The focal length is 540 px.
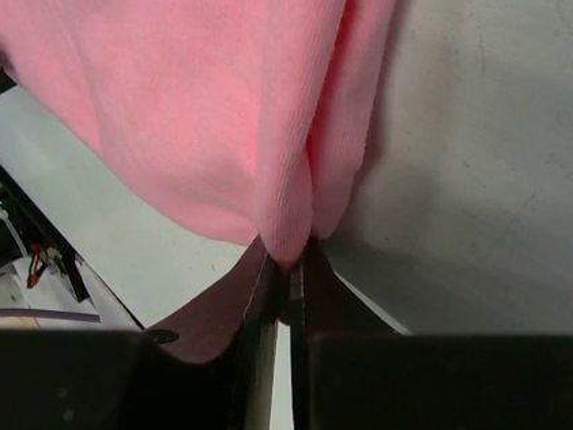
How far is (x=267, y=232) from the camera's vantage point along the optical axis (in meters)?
0.115

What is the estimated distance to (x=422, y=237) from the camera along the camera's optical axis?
11.3 cm

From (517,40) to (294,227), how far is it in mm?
58

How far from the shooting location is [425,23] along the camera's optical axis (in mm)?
87

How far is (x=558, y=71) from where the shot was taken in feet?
0.244

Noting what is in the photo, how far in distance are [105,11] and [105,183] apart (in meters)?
0.140

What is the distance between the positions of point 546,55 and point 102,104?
131mm

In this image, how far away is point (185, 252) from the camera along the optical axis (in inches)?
9.01

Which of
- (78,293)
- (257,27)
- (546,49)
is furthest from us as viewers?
(78,293)

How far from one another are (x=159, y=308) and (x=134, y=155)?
15.9 centimetres

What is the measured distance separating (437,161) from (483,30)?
0.027 metres

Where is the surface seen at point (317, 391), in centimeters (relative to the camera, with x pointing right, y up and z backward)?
(0.2, -1.1, -3.3)

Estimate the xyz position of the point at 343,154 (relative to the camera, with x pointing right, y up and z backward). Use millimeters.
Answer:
(11, 12, -106)

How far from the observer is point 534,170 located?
0.085 metres

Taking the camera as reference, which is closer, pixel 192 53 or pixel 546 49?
pixel 546 49

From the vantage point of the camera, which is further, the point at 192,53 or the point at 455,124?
the point at 192,53

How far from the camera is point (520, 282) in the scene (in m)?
0.099

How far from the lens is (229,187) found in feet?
0.439

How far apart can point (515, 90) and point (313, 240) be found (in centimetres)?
6.5

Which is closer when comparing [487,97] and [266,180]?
[487,97]

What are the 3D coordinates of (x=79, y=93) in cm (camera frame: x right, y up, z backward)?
(-7.6, 4.5, -19.6)

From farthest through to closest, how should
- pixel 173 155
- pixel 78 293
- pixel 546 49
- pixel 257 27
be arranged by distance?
1. pixel 78 293
2. pixel 173 155
3. pixel 257 27
4. pixel 546 49

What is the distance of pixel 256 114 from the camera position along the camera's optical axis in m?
0.114
